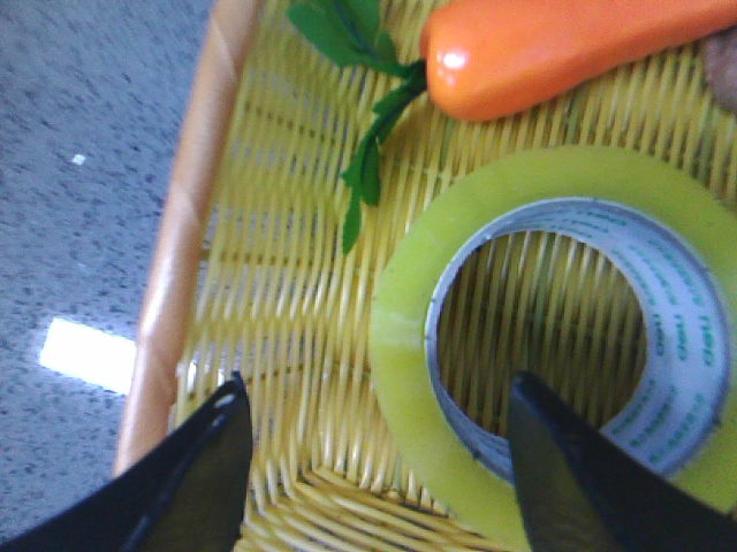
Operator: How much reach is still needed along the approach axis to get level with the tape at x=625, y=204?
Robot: 5.1 centimeters from the fingertips.
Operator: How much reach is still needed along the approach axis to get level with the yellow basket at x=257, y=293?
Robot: 6.7 centimeters from the fingertips.
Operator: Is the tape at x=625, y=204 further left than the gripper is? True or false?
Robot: False
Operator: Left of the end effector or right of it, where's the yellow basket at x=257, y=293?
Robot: Left, no doubt.
